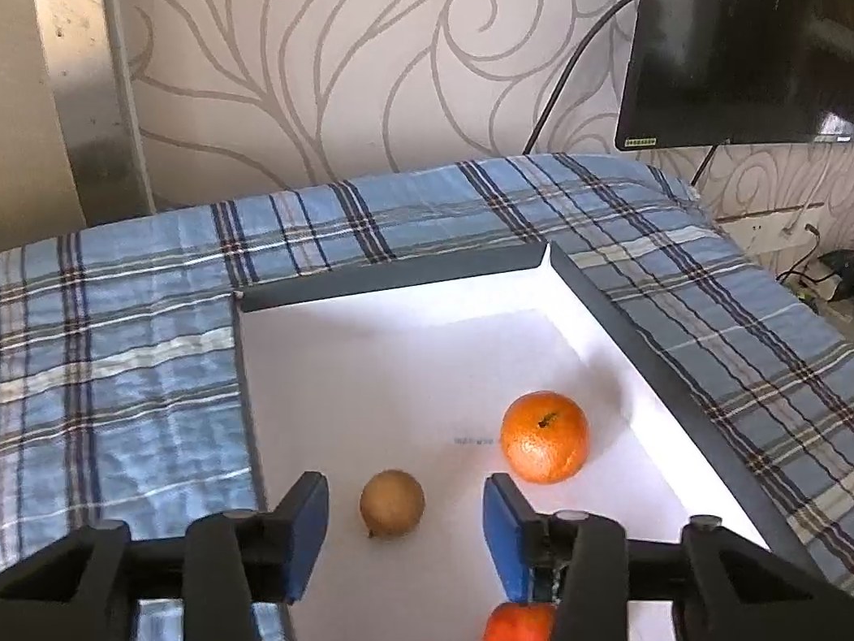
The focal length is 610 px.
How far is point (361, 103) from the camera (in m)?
0.52
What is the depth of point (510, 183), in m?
0.43
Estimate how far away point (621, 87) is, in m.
0.61
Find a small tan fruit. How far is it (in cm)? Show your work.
Position in the image: (392, 501)
Endpoints: (392, 469), (392, 537)
Apparent size = 537 - 469 = 68 px
Real size ≈ 2.5 cm
Distance = focal length · real size / apparent size = 610 · 2.5 / 68 = 22.4 cm
